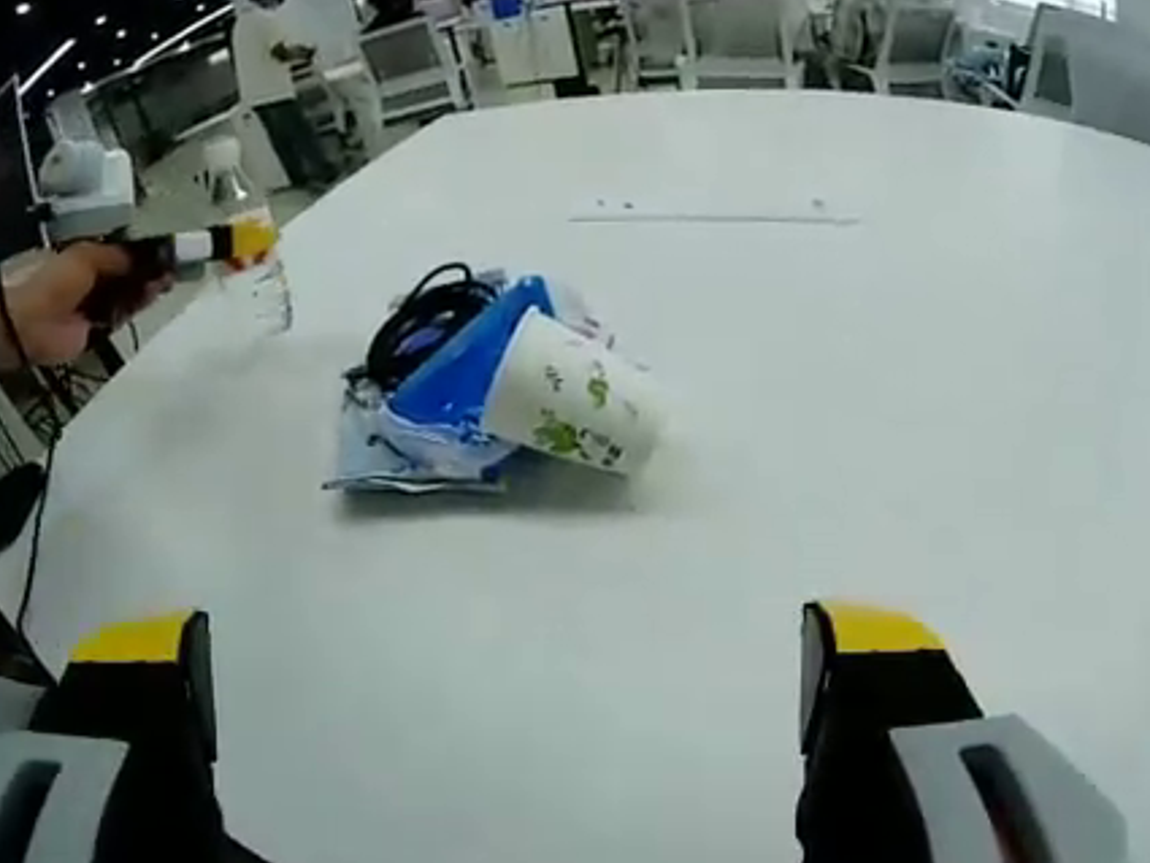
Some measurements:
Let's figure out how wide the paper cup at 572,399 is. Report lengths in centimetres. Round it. 6 cm
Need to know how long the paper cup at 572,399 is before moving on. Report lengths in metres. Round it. 0.08 m
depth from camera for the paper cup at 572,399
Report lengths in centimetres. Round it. 26 cm
